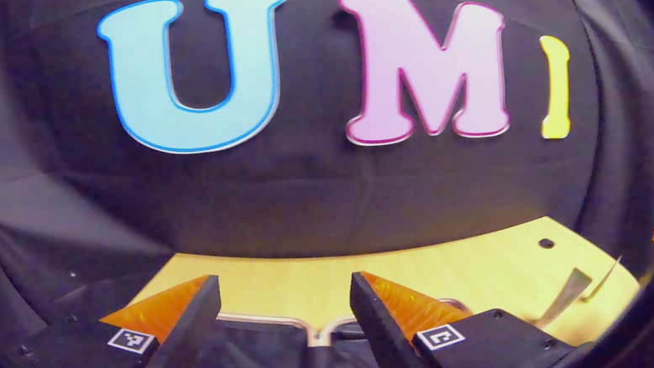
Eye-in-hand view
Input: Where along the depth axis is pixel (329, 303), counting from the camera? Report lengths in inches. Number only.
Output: 18.3
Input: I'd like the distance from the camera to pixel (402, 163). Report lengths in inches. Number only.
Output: 17.8
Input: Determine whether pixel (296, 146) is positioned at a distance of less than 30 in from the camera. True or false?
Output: True.
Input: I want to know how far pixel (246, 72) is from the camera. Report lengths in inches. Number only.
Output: 13.7
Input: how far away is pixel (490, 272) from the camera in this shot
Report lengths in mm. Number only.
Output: 484
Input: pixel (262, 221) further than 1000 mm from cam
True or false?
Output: False.
